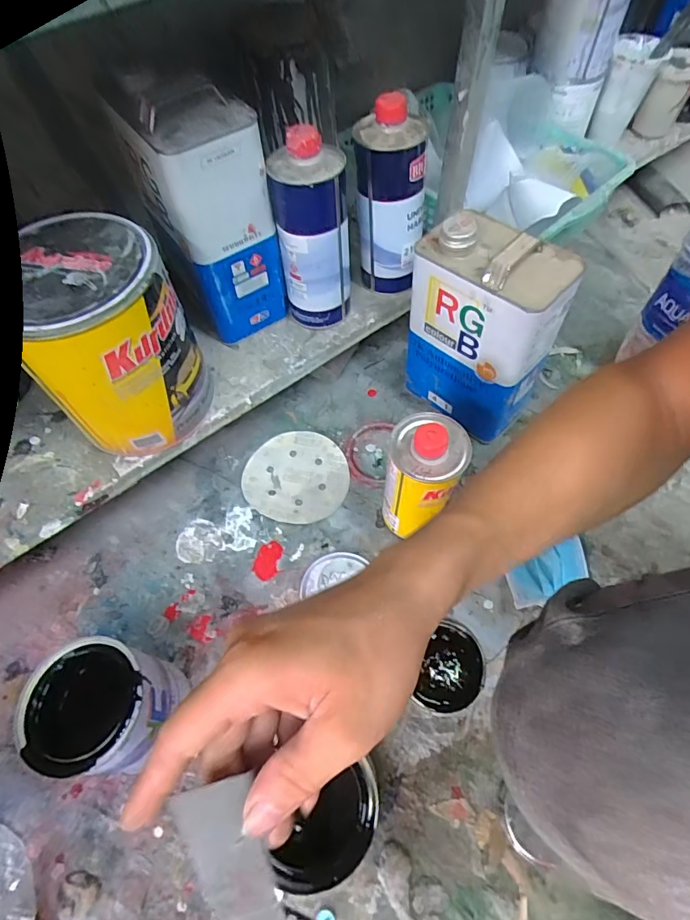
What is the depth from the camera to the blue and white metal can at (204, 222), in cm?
56.8
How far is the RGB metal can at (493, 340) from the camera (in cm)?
62.7
